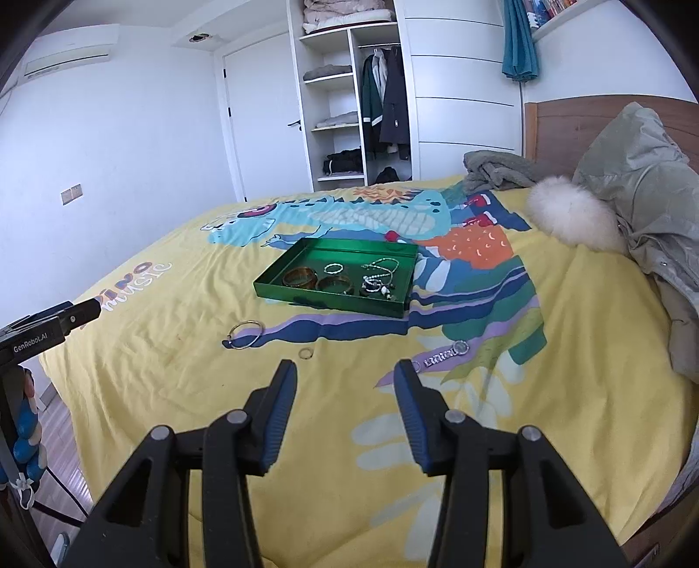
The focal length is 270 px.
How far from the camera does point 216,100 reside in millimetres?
1956

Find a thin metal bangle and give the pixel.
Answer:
(246, 333)

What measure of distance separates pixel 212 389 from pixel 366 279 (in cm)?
34.4

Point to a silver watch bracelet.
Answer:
[444,353]

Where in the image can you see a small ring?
[306, 353]

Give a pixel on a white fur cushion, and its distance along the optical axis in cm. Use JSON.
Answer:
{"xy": [570, 214], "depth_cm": 35.1}

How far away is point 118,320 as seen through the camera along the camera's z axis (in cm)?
49.8

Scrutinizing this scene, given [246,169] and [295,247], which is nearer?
[295,247]

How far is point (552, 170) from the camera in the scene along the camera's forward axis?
32.93 inches

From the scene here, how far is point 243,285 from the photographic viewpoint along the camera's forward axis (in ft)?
1.89

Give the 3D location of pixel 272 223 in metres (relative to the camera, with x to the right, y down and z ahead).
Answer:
(-0.267, -0.259, 0.929)

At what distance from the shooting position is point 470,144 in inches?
52.39

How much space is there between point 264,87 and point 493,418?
9.080 feet

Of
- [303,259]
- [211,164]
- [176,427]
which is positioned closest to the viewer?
[176,427]

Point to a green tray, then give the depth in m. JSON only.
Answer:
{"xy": [280, 289], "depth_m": 0.499}

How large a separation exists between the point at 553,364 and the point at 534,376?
0.094ft

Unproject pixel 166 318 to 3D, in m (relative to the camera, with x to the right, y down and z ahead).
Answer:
(-0.402, 0.055, 0.500)

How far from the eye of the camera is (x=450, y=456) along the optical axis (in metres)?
0.06

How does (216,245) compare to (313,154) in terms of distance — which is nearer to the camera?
(216,245)

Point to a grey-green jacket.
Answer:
(647,184)

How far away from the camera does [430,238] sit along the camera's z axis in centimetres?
65.5

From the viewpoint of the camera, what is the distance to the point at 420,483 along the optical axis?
212 mm

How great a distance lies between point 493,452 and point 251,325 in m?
0.46
